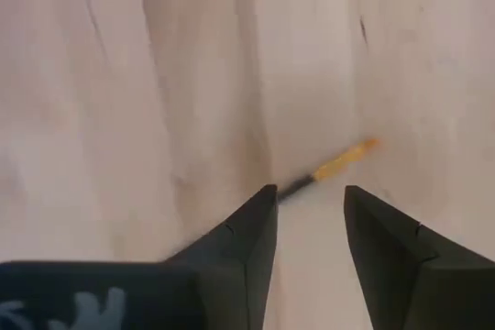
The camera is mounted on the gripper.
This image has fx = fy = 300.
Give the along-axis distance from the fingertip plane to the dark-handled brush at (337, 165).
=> I'd say 35mm.
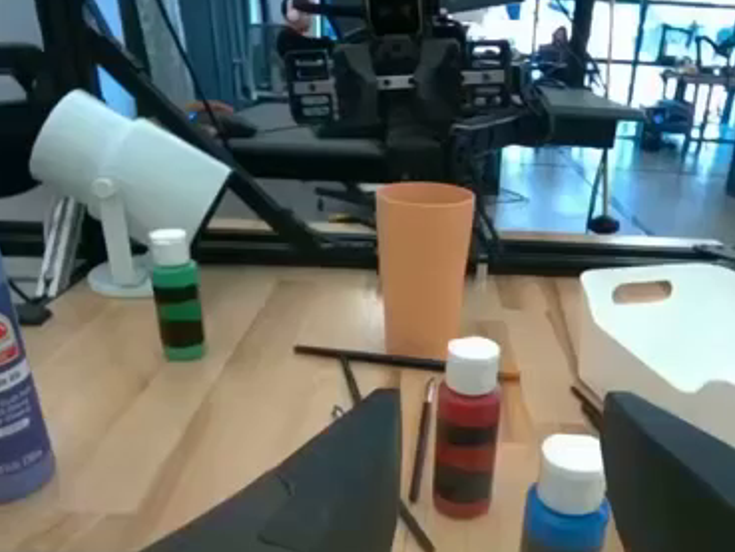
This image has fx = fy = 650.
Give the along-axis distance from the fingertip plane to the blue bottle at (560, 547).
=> I'd say 110mm.
